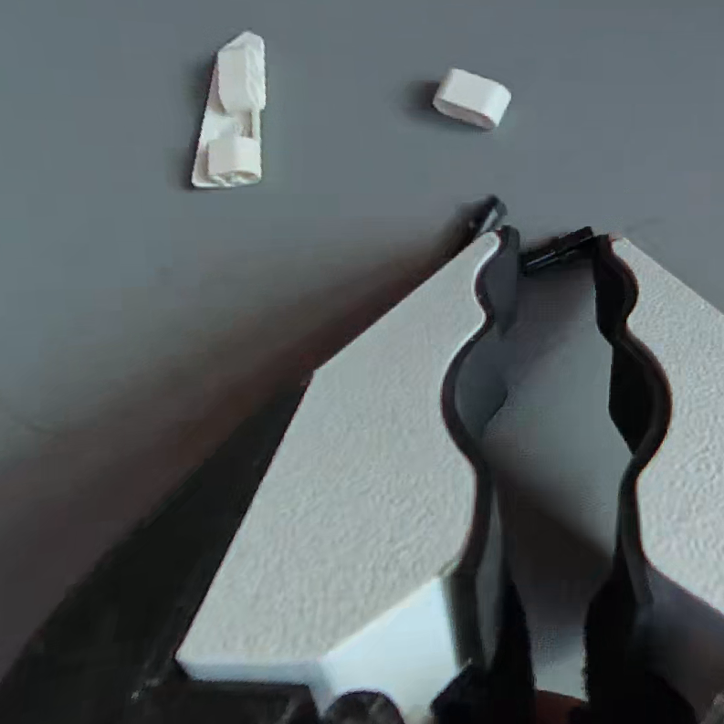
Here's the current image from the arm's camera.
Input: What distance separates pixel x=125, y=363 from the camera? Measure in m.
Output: 0.172
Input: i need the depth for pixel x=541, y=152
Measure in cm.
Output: 15.4
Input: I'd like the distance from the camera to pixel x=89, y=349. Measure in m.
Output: 0.175
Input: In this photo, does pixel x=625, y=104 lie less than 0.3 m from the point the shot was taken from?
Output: Yes
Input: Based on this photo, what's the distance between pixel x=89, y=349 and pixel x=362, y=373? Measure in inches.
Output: 3.6
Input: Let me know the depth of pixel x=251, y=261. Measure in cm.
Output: 16.9
